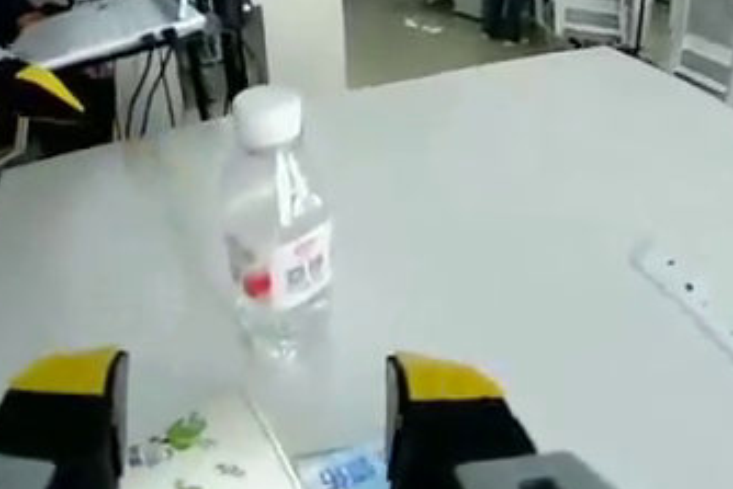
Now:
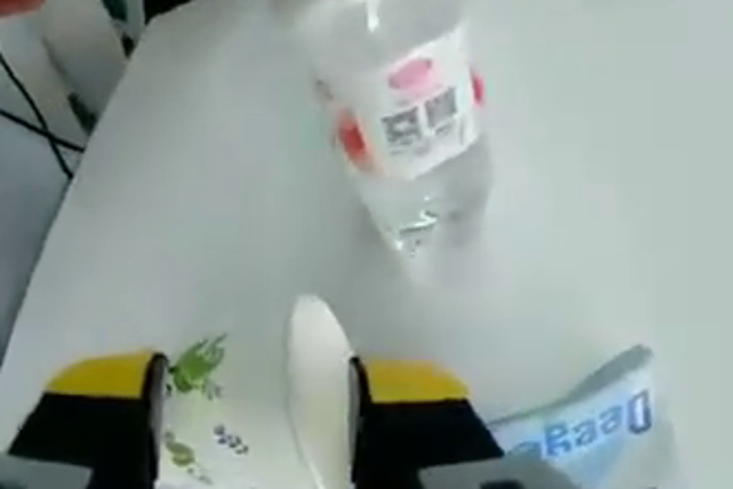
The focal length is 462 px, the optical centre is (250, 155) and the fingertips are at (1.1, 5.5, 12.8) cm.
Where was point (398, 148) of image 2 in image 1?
[291, 288]
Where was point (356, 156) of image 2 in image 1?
[258, 293]
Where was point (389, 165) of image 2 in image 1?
[282, 298]
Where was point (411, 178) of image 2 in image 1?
[290, 305]
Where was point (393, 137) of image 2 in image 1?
[290, 281]
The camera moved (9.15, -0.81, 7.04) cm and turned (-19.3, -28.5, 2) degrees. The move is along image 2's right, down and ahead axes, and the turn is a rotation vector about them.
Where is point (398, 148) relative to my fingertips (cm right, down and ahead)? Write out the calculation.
Same point in image 1: (291, 288)
Lens distortion: small
With the camera's turn undone = (291, 288) rotated by (19.3, 28.5, -2) degrees = (554, 129)
Parallax in x = 554 − 398 = 156 px
Pixels from centre = 554 − 250 = 304 px
Depth = (focal length × move right − pixels from centre × move ahead) / parallax = (462 × 9.15 − 304 × 7.04) / 156 = (4227.3 − 2140.16) / 156 = 2087.14 / 156 = 13.4 cm
Right of the camera = (x − centre x) × depth / focal length = (398 − 250) × 13.4 / 462 = 4.3 cm
Down from the camera = (y − centre y) × depth / focal length = (148 − 155) × 13.4 / 462 = -0.2 cm
Offset = (right, down, depth) − fingertips = (4.3, -0.2, 13.4) − (1.1, 5.5, 12.8) = (3.2, -5.7, 0.6) cm
Would the fingertips close on that exact spot? no
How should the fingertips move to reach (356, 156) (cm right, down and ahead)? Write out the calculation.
Same point in image 1: (258, 293)
Lens distortion: small
With the camera's turn undone = (258, 293) rotated by (19.3, 28.5, -2) degrees = (510, 133)
Parallax in x = 510 − 356 = 154 px
Pixels from centre = 510 − 250 = 260 px
Depth = (focal length × move right − pixels from centre × move ahead) / parallax = (462 × 9.15 − 260 × 7.04) / 154 = (4227.3 − 1830.4) / 154 = 2396.9 / 154 = 15.6 cm
Right of the camera = (x − centre x) × depth / focal length = (356 − 250) × 15.6 / 462 = 3.6 cm
Down from the camera = (y − centre y) × depth / focal length = (156 − 155) × 15.6 / 462 = 0.0 cm
Offset = (right, down, depth) − fingertips = (3.6, 0.0, 15.6) − (1.1, 5.5, 12.8) = (2.5, -5.5, 2.8) cm
Would the fingertips close on that exact spot? no
